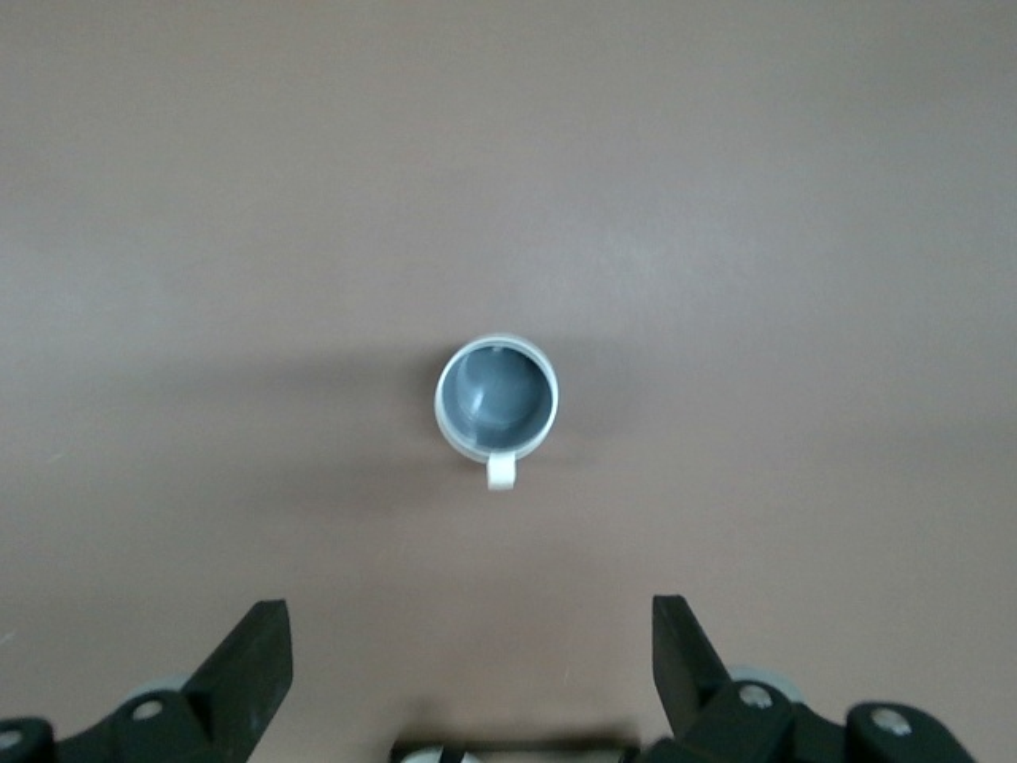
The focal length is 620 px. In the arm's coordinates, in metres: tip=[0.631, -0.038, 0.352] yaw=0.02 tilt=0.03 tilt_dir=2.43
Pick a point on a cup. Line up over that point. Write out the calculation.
Cup: pixel (498, 396)
Going straight down, the gripper lands at: (504, 421)
Error right in the image ≈ -0.005 m
Error up in the image ≈ 0.019 m
Image right, in the arm's axes = (cos(yaw), sin(yaw)) = (cos(0.02), sin(0.02)) = (1.000, 0.020)
Image up, in the arm's axes = (-sin(yaw), cos(yaw)) = (-0.020, 1.000)
Move = error right × image right + error up × image up = -0.005 × (1.000, 0.020) + 0.019 × (-0.020, 1.000) = (-0.005, 0.019) m
Goal = tip + move = (0.631, -0.038) + (-0.005, 0.019) = (0.626, -0.019) m
Length of the move = √((-0.005)² + 0.019²) = 0.01965 m
Lined up before the move (within 0.02 m)? 0.01965 < 0.02, so yes
